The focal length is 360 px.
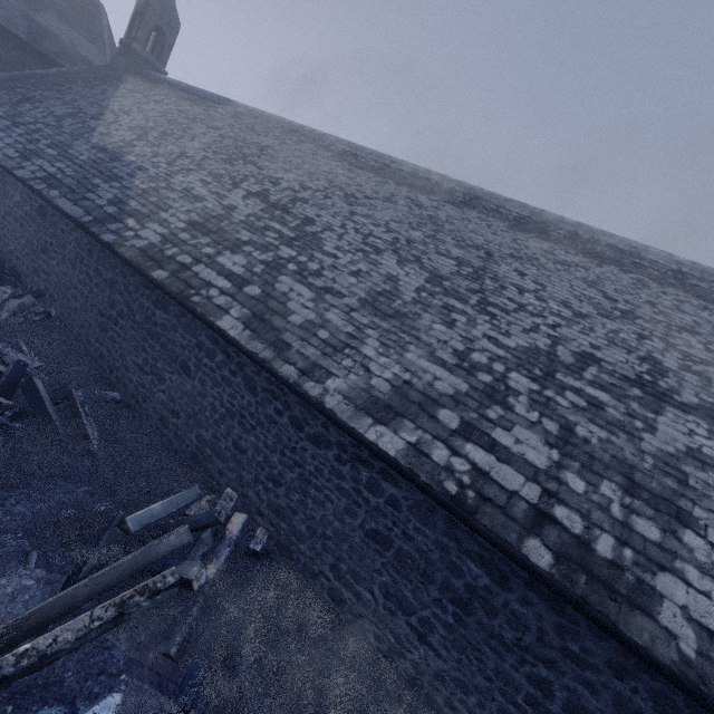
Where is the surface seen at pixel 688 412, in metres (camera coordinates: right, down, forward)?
(5.32, 0.89, 5.73)

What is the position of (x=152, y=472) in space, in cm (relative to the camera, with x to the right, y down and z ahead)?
(-336, 190, 587)

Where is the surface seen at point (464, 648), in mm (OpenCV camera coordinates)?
(1366, 3703, 4531)

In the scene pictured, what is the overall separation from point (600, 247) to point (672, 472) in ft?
21.8

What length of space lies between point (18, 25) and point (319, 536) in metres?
26.5

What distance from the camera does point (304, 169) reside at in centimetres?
1154

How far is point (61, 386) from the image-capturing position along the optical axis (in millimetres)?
6445

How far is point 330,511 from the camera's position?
544 centimetres

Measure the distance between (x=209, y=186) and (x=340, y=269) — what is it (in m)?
5.19

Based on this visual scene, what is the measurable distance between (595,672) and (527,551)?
4.59 ft

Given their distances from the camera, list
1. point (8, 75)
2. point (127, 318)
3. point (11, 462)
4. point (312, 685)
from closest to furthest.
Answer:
point (312, 685)
point (11, 462)
point (127, 318)
point (8, 75)

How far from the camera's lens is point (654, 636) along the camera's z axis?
3695 mm

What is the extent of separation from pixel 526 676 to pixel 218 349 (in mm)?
6468

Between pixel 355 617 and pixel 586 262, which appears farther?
pixel 586 262

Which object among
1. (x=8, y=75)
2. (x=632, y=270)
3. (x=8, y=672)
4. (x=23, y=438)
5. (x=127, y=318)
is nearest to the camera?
(x=8, y=672)

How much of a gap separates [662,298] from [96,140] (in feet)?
55.7

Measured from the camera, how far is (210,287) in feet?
23.2

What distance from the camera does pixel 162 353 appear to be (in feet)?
23.7

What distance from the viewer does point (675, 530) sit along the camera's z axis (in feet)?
14.5

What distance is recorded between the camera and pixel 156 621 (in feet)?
13.2

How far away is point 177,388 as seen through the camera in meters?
6.99

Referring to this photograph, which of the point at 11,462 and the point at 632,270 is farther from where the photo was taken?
the point at 632,270

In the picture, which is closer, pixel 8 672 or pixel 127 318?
pixel 8 672
